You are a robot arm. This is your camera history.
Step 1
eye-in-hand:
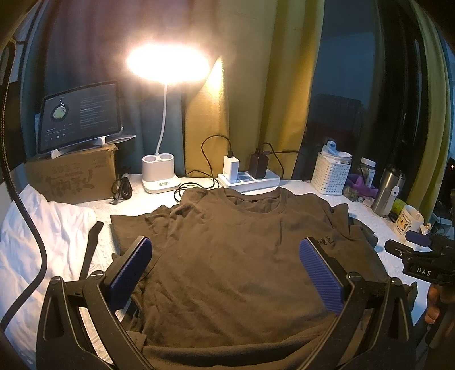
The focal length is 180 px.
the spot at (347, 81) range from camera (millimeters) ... 471
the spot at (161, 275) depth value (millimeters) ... 222
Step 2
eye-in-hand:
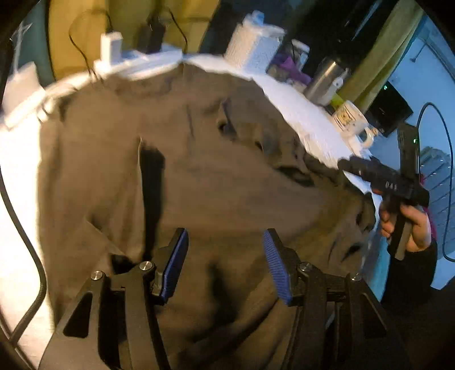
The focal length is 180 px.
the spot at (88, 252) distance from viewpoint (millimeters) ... 101
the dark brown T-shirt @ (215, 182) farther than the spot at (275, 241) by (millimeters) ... 80
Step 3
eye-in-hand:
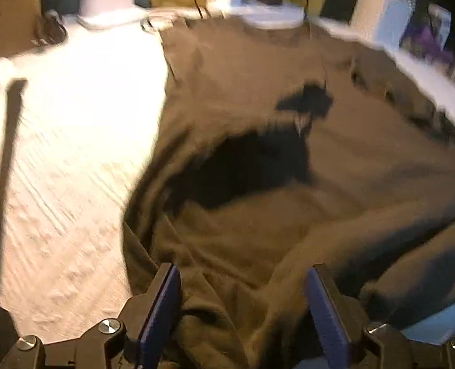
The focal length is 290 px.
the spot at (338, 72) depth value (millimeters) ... 333
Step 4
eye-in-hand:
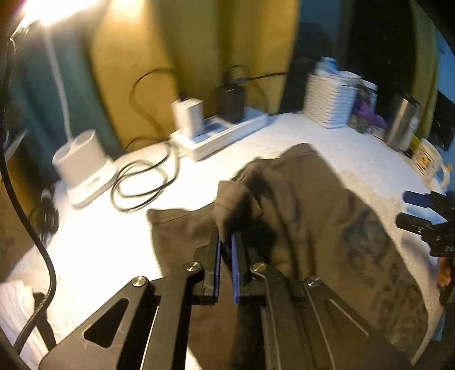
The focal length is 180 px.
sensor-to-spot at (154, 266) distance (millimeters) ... 154
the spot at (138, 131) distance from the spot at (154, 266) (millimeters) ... 237
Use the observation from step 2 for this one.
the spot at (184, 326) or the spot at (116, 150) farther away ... spot at (116, 150)
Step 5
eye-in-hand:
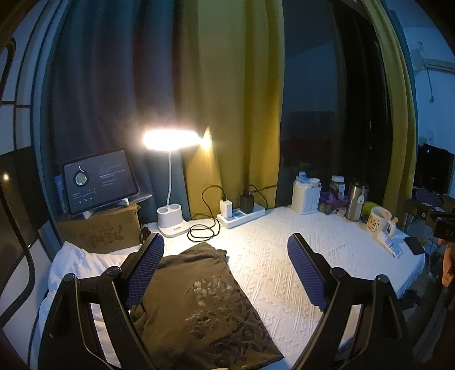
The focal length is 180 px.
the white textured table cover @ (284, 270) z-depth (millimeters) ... 402
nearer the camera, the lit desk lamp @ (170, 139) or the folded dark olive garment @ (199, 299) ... folded dark olive garment
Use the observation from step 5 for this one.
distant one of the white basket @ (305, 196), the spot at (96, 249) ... white basket @ (305, 196)
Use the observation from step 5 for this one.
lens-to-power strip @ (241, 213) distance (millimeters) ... 648
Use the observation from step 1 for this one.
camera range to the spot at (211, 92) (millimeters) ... 371
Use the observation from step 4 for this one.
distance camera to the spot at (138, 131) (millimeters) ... 277
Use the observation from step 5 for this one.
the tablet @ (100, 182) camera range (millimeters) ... 421
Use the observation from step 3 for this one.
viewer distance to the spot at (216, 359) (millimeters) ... 98
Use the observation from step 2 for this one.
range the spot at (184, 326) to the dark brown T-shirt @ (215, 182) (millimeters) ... 140
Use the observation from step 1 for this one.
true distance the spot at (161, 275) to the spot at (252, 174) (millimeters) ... 376
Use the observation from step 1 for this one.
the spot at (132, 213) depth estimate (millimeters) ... 341
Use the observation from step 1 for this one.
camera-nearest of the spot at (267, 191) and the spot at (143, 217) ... spot at (143, 217)
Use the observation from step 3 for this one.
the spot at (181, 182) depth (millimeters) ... 170
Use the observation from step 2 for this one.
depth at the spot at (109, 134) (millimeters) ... 156
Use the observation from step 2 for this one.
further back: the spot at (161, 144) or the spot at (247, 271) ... spot at (161, 144)
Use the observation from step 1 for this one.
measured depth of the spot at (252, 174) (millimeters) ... 512
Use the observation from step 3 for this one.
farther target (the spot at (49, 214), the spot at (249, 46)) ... spot at (249, 46)
